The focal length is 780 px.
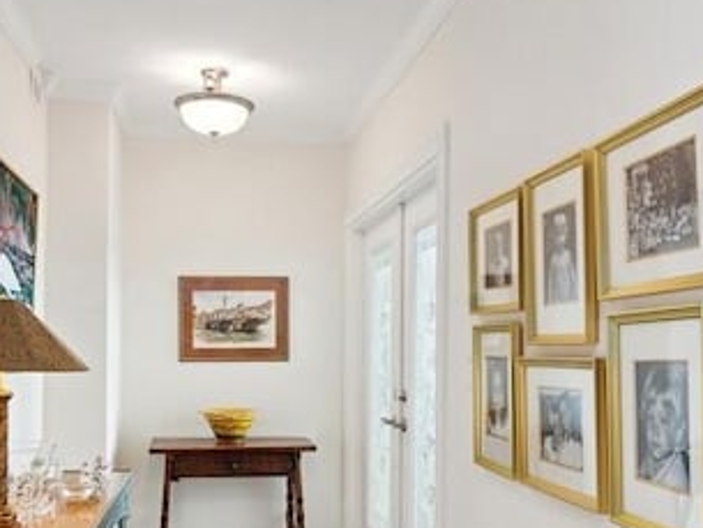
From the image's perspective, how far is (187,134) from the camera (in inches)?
196

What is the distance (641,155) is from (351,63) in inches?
94.9

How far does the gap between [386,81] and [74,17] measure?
1485 millimetres

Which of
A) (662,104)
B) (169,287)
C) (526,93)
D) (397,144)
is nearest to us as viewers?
(662,104)

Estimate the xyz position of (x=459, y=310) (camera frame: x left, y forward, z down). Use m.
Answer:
(-0.39, 2.86, 0.17)

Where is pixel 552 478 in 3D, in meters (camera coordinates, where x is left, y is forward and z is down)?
(-0.52, 2.00, 0.56)

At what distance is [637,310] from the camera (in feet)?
5.46

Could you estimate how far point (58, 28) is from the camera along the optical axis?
3.44 m

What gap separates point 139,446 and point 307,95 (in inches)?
91.8

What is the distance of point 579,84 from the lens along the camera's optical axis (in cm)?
200

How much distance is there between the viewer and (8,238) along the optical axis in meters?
3.13

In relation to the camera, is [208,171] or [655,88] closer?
[655,88]

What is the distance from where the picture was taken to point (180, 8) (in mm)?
3249

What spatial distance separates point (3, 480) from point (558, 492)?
1.48 metres

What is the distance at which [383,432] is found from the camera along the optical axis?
14.8 ft

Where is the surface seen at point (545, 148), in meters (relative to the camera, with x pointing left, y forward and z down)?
(-0.52, 2.18, -0.30)

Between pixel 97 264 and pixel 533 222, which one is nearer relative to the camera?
pixel 533 222

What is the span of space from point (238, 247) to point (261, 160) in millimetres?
583

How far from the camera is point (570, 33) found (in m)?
2.06

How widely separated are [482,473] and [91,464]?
7.40 feet

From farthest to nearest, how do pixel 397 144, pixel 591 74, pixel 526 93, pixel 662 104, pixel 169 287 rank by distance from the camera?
pixel 169 287 > pixel 397 144 > pixel 526 93 > pixel 591 74 > pixel 662 104

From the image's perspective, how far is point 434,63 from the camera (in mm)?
3311

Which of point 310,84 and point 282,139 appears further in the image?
point 282,139
